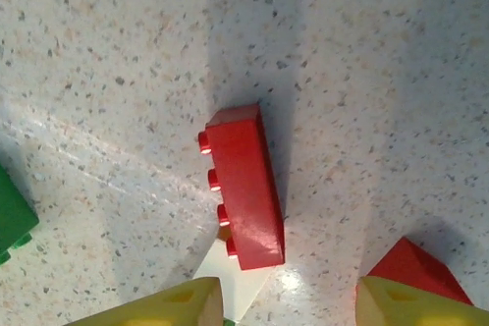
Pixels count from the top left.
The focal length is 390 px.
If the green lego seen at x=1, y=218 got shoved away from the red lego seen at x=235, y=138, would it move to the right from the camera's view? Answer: No
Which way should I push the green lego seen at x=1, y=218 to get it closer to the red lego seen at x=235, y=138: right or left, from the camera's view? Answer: Right
